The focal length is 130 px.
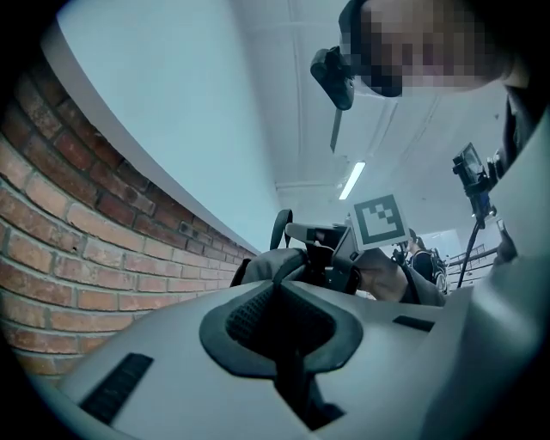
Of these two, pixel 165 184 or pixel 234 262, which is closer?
pixel 165 184

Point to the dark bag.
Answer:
(262, 264)

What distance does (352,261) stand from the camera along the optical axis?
0.482 feet

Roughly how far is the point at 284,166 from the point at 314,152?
57.7cm

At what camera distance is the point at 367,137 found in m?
1.428

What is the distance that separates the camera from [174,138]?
26.9 centimetres

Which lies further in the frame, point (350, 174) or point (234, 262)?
point (350, 174)

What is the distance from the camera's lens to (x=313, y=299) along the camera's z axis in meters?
0.075

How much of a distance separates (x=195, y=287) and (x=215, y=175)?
51.3 cm

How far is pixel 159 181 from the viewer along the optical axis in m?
0.288

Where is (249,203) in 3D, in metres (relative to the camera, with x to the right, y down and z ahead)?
(-0.202, -0.103, 0.925)

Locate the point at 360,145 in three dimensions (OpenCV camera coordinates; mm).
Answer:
(1203, -1042, 1546)

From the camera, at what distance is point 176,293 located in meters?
0.387

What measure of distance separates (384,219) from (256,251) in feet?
3.745

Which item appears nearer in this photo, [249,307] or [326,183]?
[249,307]

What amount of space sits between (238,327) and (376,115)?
7.026 feet

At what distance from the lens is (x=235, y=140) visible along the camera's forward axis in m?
0.664

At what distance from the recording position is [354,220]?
5.74 inches
